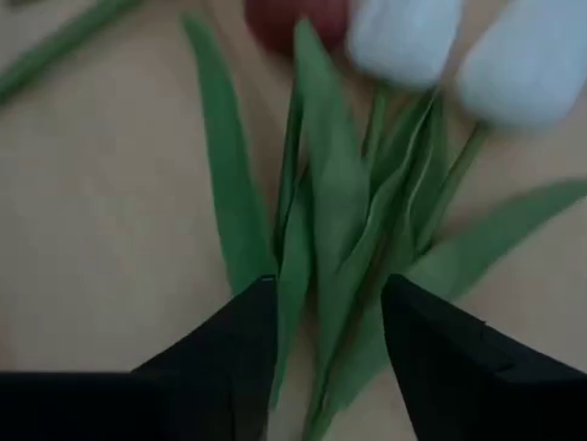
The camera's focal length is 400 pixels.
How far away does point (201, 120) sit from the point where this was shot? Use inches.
I'd say 5.5 inches.

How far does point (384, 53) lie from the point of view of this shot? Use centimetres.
11.2 centimetres from the camera.

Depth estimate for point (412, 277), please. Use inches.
4.5 inches or so.

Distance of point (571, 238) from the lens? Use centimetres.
Roughly 12.8 centimetres from the viewpoint.

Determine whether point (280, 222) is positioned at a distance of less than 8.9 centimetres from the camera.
No.

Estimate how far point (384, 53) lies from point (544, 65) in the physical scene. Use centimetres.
About 4.4 centimetres, straight-line.

